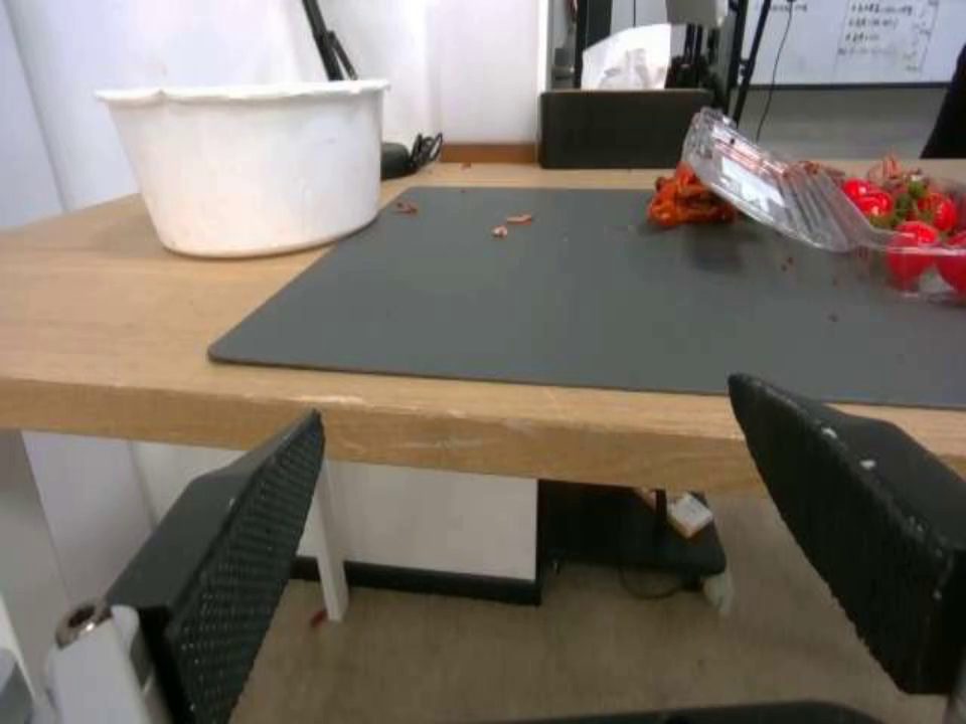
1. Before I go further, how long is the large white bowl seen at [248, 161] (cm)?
19.5 centimeters
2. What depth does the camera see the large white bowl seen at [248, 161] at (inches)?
14.1 inches
